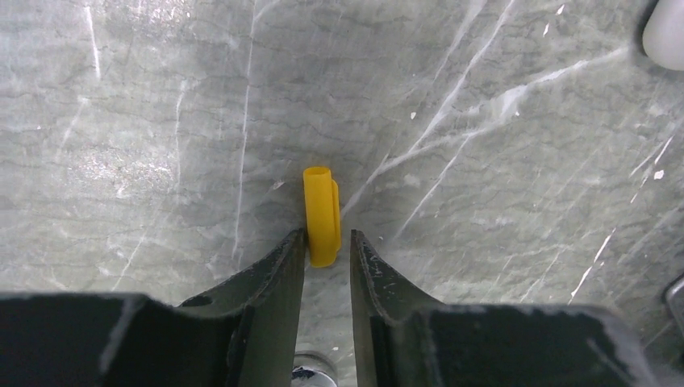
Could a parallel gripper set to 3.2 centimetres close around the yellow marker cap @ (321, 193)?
Yes.
